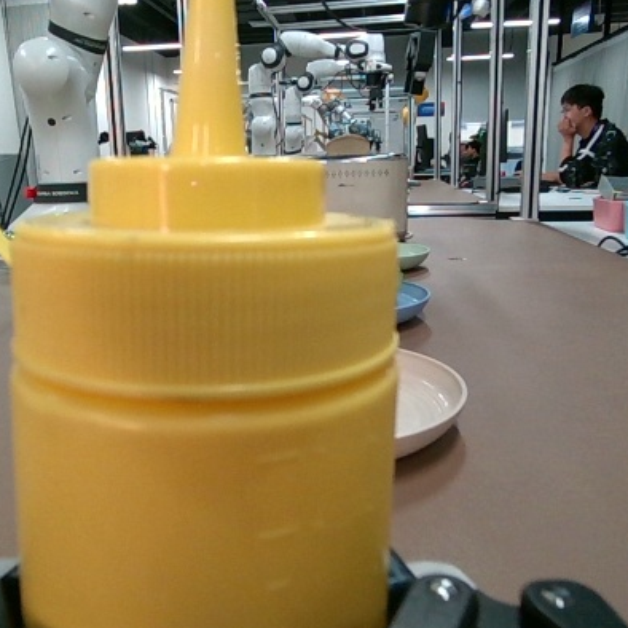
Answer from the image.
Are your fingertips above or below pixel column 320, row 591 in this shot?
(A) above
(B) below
A
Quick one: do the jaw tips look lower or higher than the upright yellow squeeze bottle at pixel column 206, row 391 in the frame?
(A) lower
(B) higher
A
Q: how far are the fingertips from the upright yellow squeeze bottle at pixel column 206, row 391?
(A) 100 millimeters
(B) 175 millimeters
A
